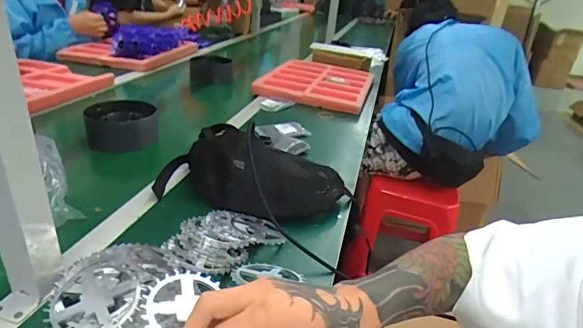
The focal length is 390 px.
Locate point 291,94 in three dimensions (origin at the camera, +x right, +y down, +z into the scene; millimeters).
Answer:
(1, -220, 1231)

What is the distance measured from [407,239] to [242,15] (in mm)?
1684

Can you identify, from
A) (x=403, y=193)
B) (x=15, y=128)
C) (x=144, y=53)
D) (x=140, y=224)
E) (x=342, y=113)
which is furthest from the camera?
(x=144, y=53)

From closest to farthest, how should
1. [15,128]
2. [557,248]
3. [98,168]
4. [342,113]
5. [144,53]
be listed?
[557,248]
[15,128]
[98,168]
[342,113]
[144,53]

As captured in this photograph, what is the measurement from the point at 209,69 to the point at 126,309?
1.213 m

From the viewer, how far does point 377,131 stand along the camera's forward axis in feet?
4.451

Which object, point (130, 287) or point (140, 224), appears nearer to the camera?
point (130, 287)

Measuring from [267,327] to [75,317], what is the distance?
0.723ft

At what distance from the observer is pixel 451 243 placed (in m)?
0.410

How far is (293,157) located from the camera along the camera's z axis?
647 millimetres

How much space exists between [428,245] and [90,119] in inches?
27.23

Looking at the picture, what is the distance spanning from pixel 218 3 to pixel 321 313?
2332mm

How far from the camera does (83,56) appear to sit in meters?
1.463

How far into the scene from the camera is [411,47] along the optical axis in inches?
70.98

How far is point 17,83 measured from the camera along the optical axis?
0.354m

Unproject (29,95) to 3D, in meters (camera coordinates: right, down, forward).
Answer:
(-0.715, -0.189, 1.067)

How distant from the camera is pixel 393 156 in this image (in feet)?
4.439

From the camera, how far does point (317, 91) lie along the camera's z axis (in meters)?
1.255

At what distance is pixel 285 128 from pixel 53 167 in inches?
20.92

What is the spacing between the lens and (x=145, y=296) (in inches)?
15.06

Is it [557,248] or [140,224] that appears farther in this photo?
[140,224]

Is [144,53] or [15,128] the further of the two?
[144,53]

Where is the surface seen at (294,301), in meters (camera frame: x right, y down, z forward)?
(0.002, 0.094, 0.269)
